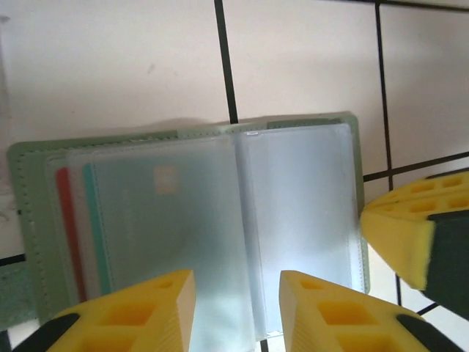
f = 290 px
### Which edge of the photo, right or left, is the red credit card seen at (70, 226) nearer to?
left

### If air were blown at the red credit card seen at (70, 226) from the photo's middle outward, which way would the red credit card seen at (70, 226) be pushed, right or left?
left

